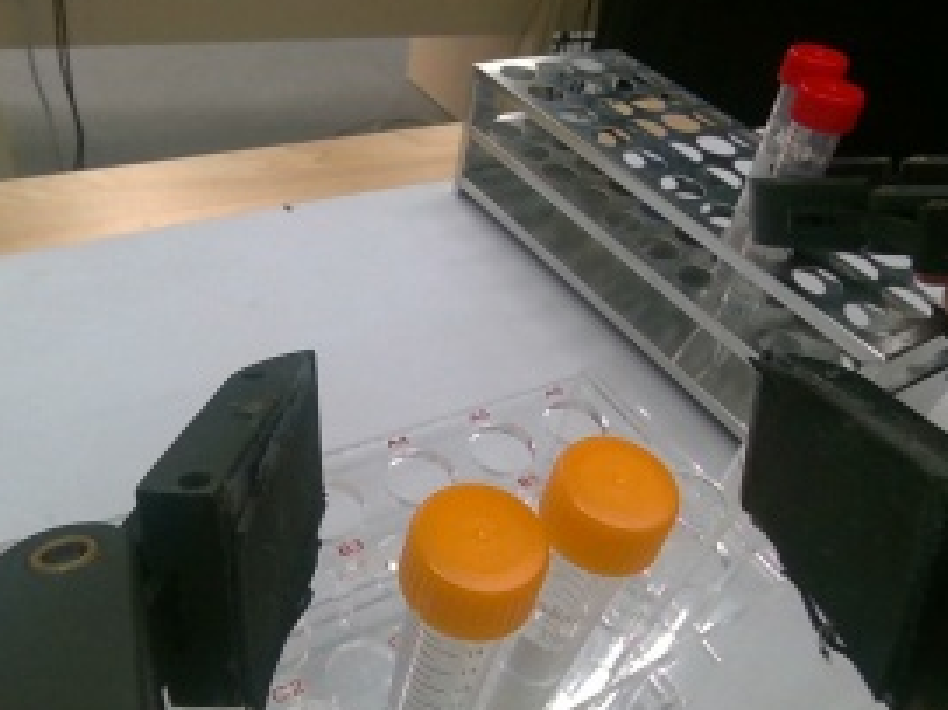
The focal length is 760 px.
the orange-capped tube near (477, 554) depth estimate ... 10.6 cm
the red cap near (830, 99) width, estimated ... 2.0 cm
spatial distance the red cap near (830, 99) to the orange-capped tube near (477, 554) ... 22.2 cm
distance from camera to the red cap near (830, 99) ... 24.9 cm
